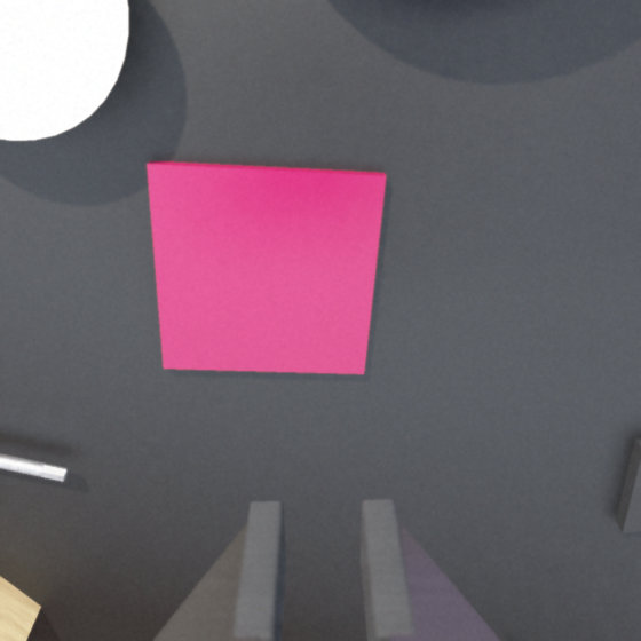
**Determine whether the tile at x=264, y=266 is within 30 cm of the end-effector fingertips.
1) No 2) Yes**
2

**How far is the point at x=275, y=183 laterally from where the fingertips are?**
Left: 1.6 cm

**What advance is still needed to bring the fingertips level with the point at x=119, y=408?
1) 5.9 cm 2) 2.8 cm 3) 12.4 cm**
3

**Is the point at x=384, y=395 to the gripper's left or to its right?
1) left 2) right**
2

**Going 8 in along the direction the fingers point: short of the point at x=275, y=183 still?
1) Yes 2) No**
2

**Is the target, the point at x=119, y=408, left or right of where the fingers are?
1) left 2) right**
1

